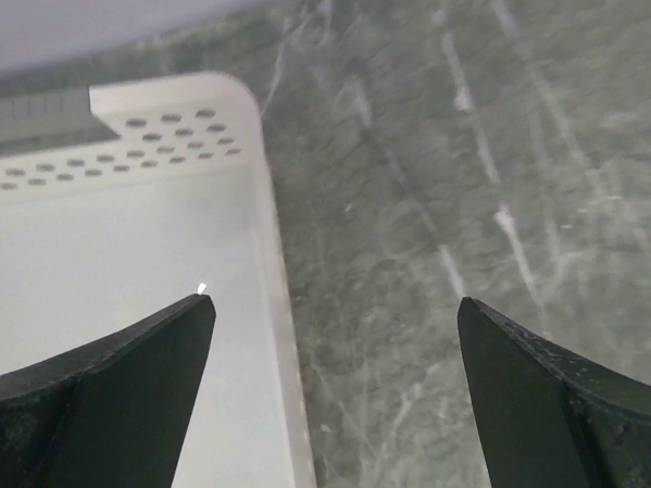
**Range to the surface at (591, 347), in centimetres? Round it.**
Looks like 25 centimetres.

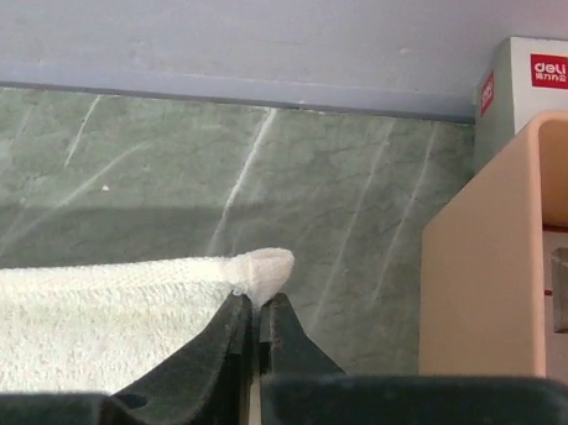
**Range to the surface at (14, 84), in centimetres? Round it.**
Looks like 21 centimetres.

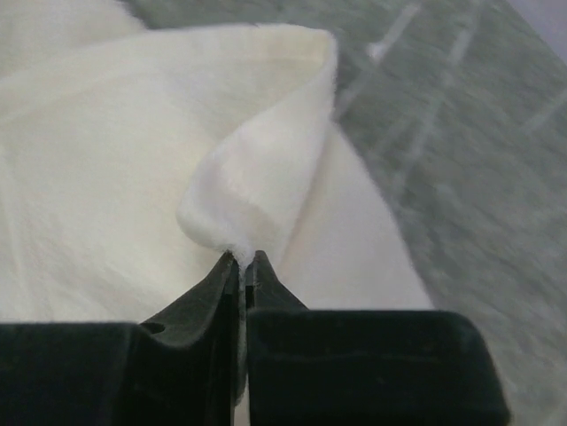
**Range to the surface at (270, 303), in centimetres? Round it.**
Looks like 9 centimetres.

